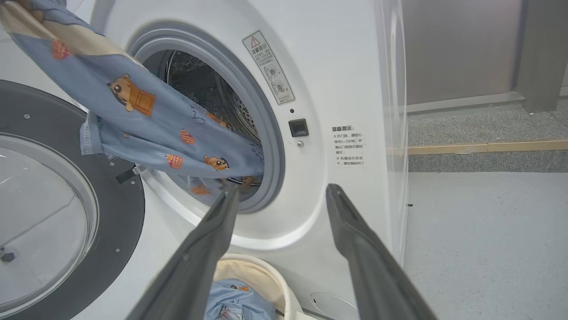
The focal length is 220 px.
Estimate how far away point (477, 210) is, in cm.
64.6
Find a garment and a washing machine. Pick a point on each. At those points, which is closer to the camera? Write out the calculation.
Garment: pixel (147, 126), depth ≈ 26.7 cm
Washing machine: pixel (289, 66), depth ≈ 23.2 cm
Compare the depths: 23.2 < 26.7
Closer: washing machine
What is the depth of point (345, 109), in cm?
21.6
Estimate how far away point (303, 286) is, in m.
0.45
